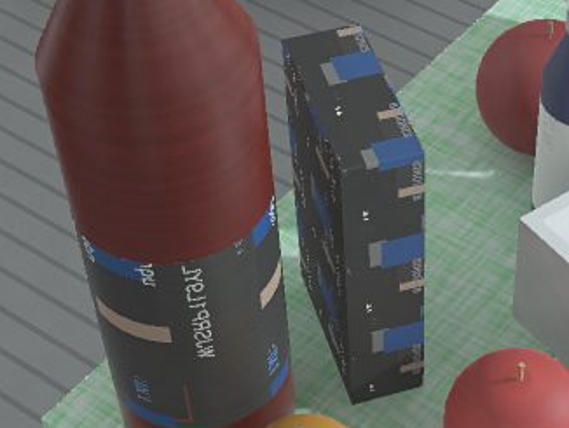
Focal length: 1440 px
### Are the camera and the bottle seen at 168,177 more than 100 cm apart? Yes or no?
no

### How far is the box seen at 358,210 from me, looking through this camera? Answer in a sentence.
I'd estimate 64 cm.

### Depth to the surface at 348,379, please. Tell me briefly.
Approximately 73 cm.

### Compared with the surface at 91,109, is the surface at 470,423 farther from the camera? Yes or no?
yes

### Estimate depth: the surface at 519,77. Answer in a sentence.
The camera is 81 cm from the surface at 519,77.

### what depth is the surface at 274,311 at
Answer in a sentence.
It's 67 cm away.

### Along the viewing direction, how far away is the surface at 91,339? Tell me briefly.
Close to 203 cm.

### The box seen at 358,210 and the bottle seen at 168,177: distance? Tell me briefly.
approx 11 cm

